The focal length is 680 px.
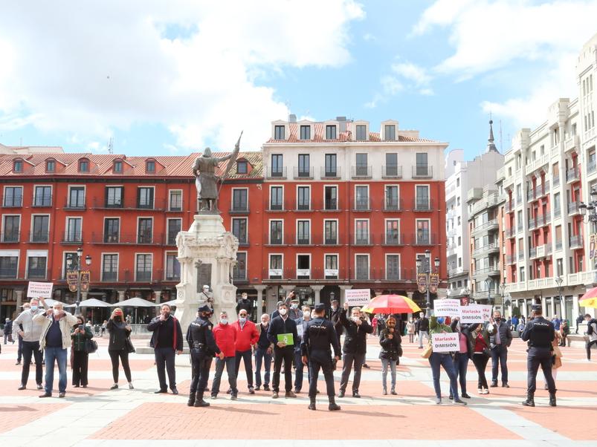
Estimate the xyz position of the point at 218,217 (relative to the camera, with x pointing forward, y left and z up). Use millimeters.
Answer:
(25147, 2939, 233)

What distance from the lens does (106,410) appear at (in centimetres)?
1094

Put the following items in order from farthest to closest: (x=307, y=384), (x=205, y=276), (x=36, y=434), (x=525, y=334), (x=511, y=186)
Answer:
1. (x=511, y=186)
2. (x=205, y=276)
3. (x=307, y=384)
4. (x=525, y=334)
5. (x=36, y=434)

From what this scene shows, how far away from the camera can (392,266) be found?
55.4 m

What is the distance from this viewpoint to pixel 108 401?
12061 millimetres

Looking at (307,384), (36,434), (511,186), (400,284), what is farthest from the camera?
(511,186)

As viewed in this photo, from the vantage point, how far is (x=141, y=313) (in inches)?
2243

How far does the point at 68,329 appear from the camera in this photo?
13.1 metres

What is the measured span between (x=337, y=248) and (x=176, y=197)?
14189mm

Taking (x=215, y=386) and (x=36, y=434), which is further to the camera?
(x=215, y=386)

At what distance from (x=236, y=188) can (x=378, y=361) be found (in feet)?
122

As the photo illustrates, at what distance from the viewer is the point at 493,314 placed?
15747 mm

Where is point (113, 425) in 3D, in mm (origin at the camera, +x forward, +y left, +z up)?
(9689, 2640, -2879)

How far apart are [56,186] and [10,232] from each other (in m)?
5.26

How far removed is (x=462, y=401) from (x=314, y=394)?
293 cm

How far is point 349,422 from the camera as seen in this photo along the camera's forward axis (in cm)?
1018

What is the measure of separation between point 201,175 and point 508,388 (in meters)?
14.5

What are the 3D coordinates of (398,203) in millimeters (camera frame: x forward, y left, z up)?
(56253, -8257, 1682)

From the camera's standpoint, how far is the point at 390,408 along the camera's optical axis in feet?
38.3

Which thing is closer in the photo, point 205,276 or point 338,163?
point 205,276

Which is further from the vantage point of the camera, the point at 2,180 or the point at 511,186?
the point at 511,186

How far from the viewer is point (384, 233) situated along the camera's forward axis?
5589 cm

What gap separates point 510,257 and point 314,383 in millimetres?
59381
